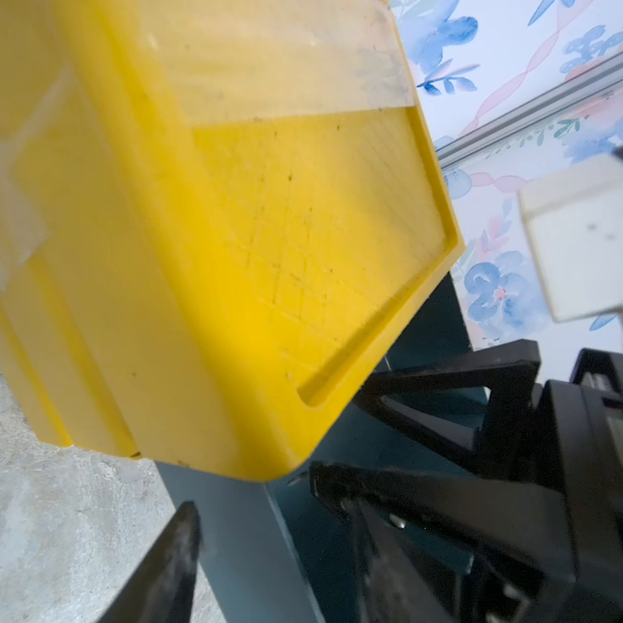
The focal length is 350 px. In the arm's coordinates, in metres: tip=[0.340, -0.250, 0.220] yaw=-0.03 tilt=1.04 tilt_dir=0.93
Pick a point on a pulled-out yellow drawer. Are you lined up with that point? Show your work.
Pulled-out yellow drawer: at (166, 163)
Going straight down, the gripper lands at: (61, 467)
Error right in the picture ~ -0.051 m, after correcting for the viewing angle (in raw pixels, the point is right of the landing spot)
Error up in the picture ~ 0.065 m
Picture right, in the arm's axes = (cos(yaw), sin(yaw)) = (cos(-0.03), sin(-0.03)) = (1.000, -0.030)
Picture up, in the arm's axes = (-sin(yaw), cos(yaw)) = (0.030, 1.000)
Move = error right * picture right + error up * picture up = -0.051 * (1.000, -0.030) + 0.065 * (0.030, 1.000) = (-0.049, 0.067) m
New position = tip + move = (0.340, -0.250) + (-0.049, 0.067) = (0.291, -0.183) m
Distance to move = sqrt((-0.049)**2 + 0.067**2) = 0.083 m
Lined up (within 0.02 m)? 0.083 >= 0.02, so no
